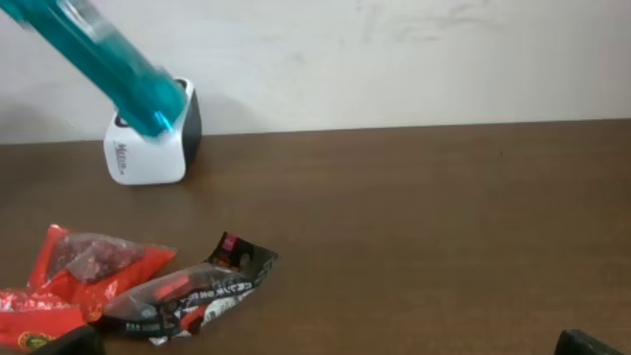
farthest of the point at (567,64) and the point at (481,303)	the point at (567,64)
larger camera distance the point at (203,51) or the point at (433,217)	the point at (203,51)
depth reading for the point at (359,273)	14.5 inches
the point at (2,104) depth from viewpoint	26.2 inches
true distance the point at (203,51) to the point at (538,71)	16.7 inches
